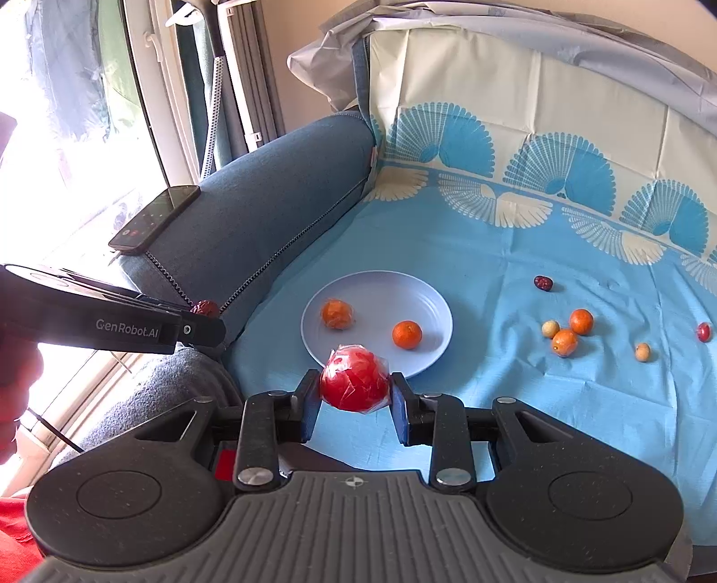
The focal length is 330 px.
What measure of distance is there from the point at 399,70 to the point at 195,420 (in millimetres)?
807

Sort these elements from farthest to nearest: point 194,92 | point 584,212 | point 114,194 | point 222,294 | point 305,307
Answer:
point 114,194
point 194,92
point 584,212
point 305,307
point 222,294

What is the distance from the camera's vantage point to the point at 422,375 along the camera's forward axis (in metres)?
0.39

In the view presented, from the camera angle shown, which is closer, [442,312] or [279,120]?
[442,312]

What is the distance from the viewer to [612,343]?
380mm

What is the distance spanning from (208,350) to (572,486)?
0.42 m

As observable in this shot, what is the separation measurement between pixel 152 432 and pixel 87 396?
4.120ft

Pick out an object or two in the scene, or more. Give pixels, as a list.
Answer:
- window (67, 112)

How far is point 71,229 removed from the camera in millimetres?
1429

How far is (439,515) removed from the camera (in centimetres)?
4.7

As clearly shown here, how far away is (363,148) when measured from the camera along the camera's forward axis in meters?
0.71

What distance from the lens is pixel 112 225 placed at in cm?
166.2

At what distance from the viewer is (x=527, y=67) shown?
0.51 m

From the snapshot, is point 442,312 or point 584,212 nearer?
point 442,312

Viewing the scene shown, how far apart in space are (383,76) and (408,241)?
0.44 m

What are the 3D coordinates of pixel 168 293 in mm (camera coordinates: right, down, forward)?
(-227, -9, 364)

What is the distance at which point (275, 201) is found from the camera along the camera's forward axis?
512mm

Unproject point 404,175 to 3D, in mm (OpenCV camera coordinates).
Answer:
(116, -297, 751)
